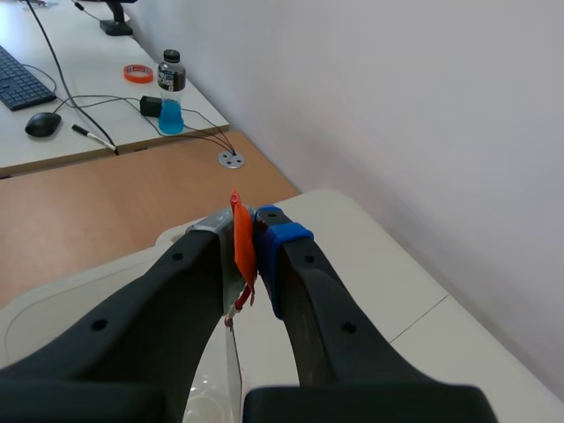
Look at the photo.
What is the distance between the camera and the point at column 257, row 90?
951 millimetres or so.
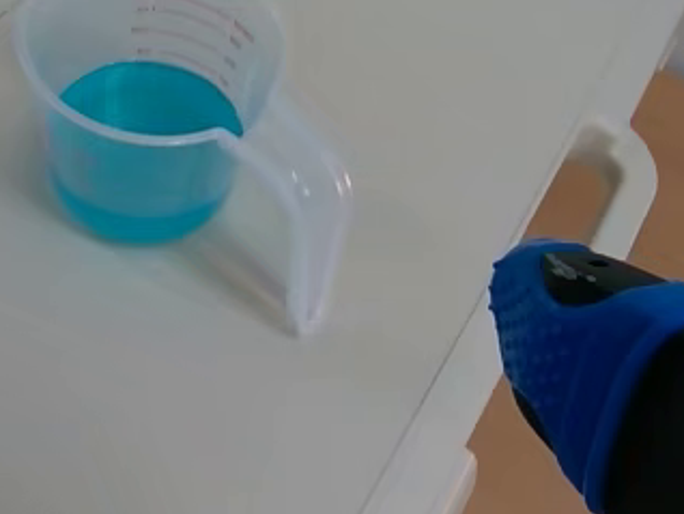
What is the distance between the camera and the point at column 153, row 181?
295 millimetres or so.
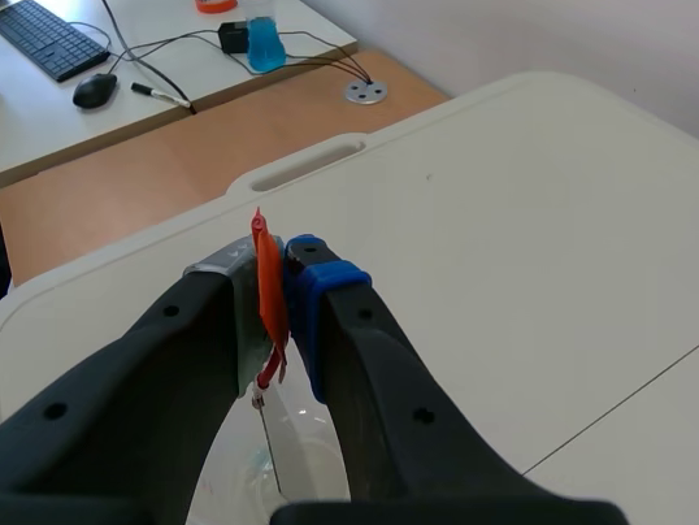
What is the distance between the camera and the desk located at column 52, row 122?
824 millimetres or so.
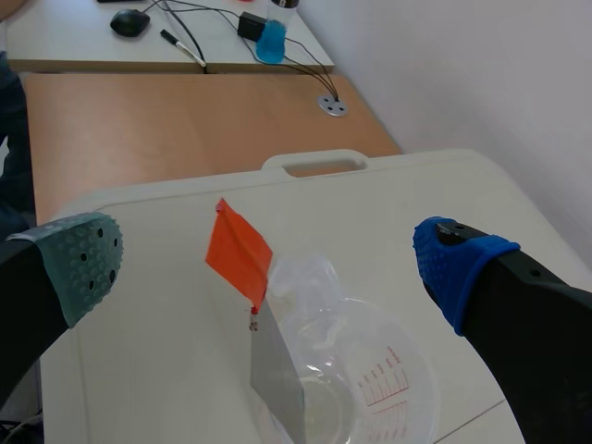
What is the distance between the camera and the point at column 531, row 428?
73 millimetres or so.
